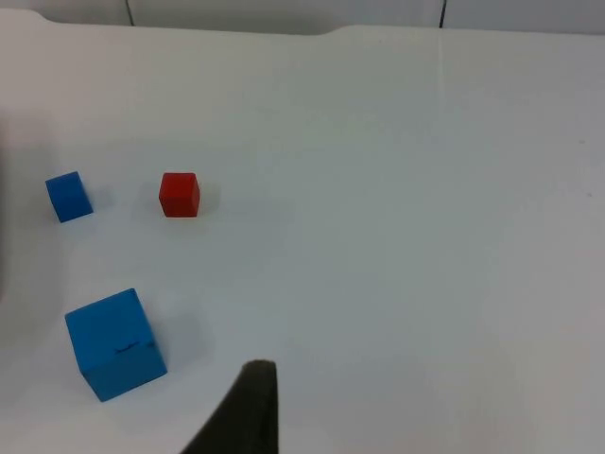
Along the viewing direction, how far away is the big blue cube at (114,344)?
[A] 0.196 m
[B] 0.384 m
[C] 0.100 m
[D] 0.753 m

B

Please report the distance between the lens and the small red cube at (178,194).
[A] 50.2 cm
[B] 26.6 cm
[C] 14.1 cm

A

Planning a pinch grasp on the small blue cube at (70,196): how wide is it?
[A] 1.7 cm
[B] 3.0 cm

B

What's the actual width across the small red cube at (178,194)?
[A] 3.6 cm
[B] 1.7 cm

A

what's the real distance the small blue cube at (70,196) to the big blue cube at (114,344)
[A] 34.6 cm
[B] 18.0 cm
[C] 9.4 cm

B

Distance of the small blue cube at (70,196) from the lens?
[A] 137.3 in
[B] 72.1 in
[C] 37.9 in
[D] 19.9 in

D

